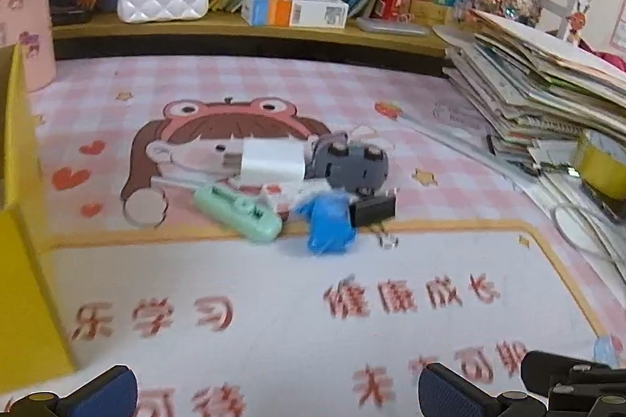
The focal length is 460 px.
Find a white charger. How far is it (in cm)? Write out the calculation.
Pixel: (272, 161)
Opposite edges: (241, 161), (305, 161)
Apparent span = 305 - 241 = 64 px
True span ≈ 5.2 cm
Distance from the camera = focal length × true span / apparent span = 460 × 5.2 / 64 = 37.4 cm
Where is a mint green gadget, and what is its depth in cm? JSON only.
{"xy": [239, 211], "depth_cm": 32.6}
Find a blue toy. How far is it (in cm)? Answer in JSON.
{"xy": [330, 222], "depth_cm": 31.9}
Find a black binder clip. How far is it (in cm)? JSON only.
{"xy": [373, 210], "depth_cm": 34.9}
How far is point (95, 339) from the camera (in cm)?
25.4
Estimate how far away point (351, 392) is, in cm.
25.3
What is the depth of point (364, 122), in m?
0.487
